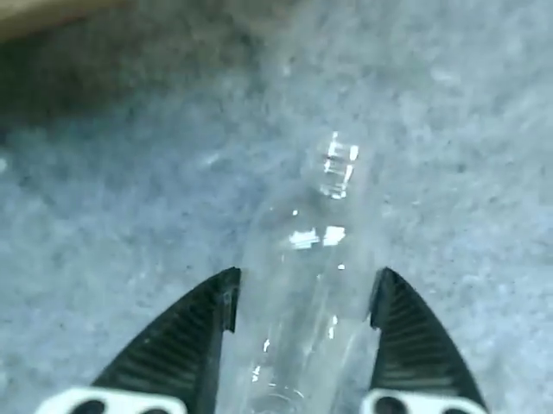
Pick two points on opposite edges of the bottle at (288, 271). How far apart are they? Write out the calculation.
Real size ~ 4.5 cm
Edges: (242, 269), (373, 277)
Apparent size = sqrt((373 - 242)**2 + (277 - 269)**2) = 131 px
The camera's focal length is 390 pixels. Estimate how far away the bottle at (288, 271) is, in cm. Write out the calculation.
Depth = focal length * real size / apparent size = 390 * 4.5 / 131 = 13.4 cm
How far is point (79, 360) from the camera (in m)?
0.16
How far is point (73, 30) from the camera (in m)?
0.11
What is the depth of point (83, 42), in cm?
11.1
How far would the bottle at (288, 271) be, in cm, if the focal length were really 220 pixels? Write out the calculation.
Depth = focal length * real size / apparent size = 220 * 4.5 / 131 = 7.6 cm
